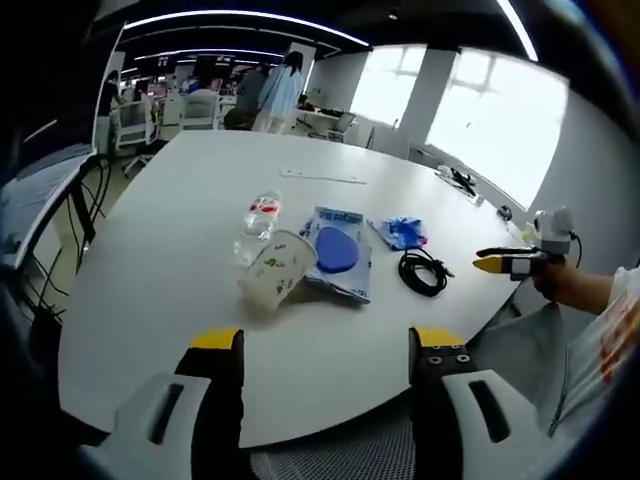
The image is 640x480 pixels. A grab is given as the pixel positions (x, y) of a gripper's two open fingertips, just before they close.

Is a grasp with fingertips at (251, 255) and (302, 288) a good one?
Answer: Yes

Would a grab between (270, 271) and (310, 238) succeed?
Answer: No

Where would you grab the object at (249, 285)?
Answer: [[248, 253], [311, 286]]

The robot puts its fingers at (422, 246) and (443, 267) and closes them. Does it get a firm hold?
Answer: No

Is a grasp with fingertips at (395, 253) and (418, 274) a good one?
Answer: Yes

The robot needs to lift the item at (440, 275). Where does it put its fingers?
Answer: [[398, 252], [420, 269]]

